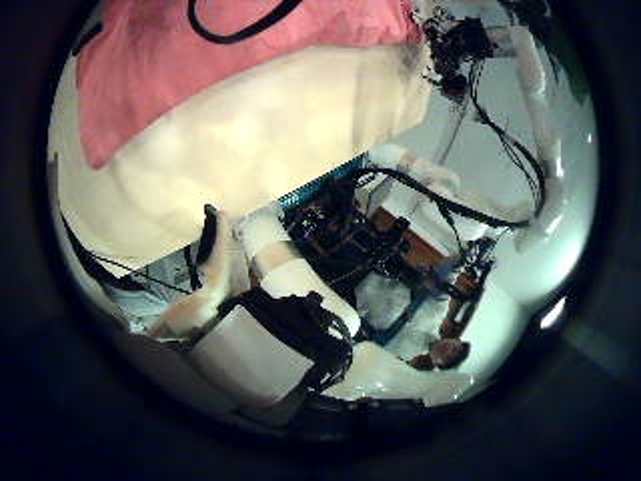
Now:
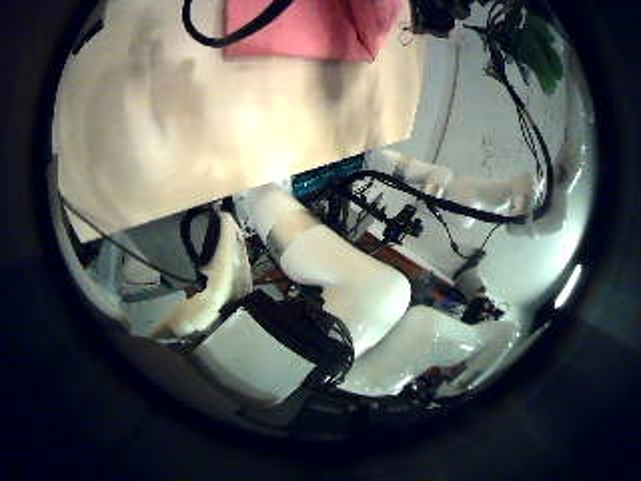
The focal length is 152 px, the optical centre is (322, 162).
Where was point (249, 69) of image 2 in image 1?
[194, 131]
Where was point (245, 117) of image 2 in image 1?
[211, 173]
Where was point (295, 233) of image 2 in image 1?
[273, 266]
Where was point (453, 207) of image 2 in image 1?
moved
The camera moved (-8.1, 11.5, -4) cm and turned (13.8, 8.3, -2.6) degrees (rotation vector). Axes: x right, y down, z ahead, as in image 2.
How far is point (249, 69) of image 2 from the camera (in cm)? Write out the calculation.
In image 1: (194, 131)
Lens distortion: too large to triangulate
Estimated depth ~ 17.4 cm
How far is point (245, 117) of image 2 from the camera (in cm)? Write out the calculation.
In image 1: (211, 173)
Lens distortion: too large to triangulate
Estimated depth ~ 19.9 cm
